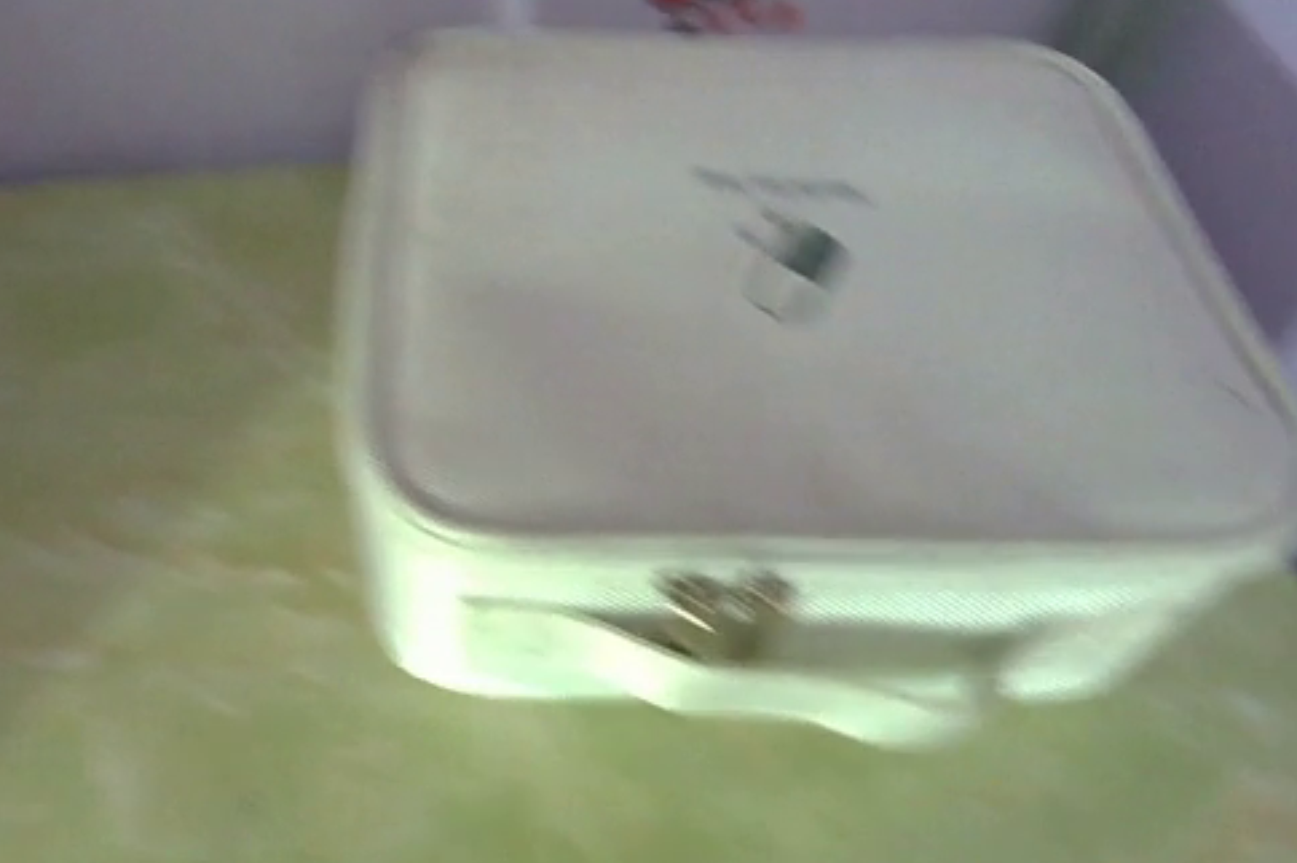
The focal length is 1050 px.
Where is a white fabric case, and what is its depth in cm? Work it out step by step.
Location: (821, 381)
Edge pixels: (345, 383), (1288, 398)
Size in pixels = √((1288 - 345)² + (398 - 383)²) = 943 px
Physical size ≈ 25.2 cm
Depth = focal length × physical size / size in pixels = 1050 × 25.2 / 943 = 28.1 cm
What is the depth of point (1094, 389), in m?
0.28
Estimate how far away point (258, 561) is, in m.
0.35
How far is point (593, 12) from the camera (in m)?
0.45
